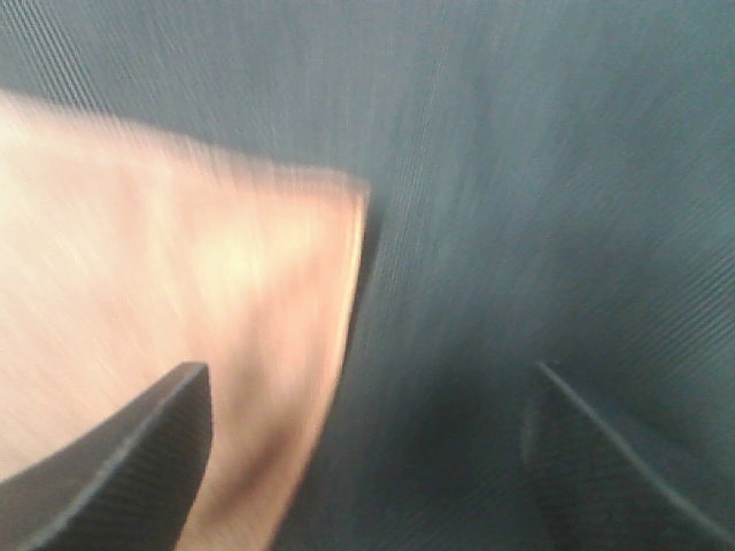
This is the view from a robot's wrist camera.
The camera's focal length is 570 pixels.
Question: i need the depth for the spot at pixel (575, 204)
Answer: around 18.7 centimeters

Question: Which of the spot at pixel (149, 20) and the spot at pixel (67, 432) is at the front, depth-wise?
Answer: the spot at pixel (67, 432)

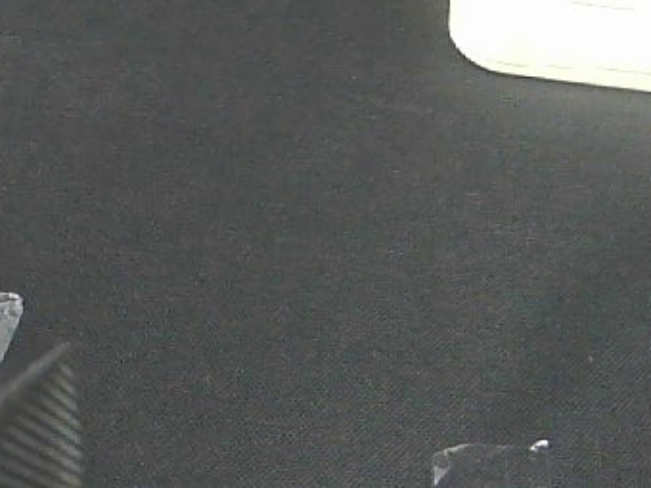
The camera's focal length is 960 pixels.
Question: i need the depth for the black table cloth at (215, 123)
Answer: around 46.5 centimeters

